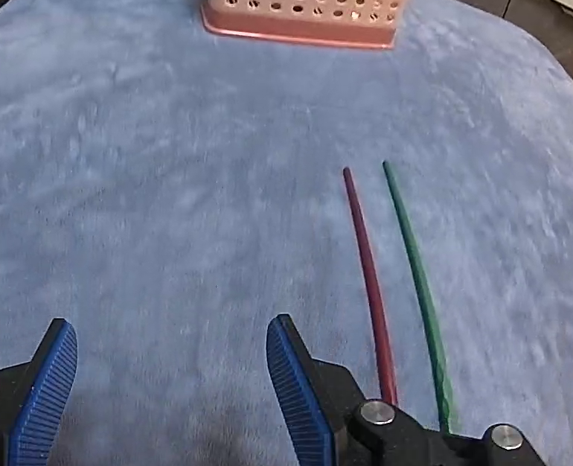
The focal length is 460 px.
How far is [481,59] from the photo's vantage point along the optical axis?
1.532ft

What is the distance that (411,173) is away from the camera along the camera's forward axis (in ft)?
1.022

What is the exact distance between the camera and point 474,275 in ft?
0.888

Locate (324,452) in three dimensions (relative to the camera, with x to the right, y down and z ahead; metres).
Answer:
(0.009, 0.039, 0.077)

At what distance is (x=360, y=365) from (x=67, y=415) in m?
0.137

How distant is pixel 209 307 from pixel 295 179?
0.103 meters

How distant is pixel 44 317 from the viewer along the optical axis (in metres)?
0.188

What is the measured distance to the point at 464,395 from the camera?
221 mm

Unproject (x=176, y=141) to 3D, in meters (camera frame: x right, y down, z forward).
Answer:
(-0.067, -0.057, 0.275)

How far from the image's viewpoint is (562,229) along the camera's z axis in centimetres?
32.1

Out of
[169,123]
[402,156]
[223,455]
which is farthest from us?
[402,156]

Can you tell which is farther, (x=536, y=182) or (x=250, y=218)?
(x=536, y=182)

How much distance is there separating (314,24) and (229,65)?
0.097 meters

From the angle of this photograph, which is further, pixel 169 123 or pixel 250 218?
pixel 169 123

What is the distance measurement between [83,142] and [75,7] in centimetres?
20.0

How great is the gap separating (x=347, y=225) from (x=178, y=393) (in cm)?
13.5

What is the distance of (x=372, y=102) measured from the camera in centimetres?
35.3

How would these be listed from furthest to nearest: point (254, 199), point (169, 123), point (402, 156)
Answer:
point (402, 156), point (169, 123), point (254, 199)

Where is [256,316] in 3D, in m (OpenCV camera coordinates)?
(-0.014, 0.040, 0.219)

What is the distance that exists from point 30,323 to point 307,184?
0.177m

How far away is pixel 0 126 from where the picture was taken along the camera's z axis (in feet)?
0.818

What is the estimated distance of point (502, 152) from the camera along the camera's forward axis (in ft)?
1.175

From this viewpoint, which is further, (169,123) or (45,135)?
(169,123)
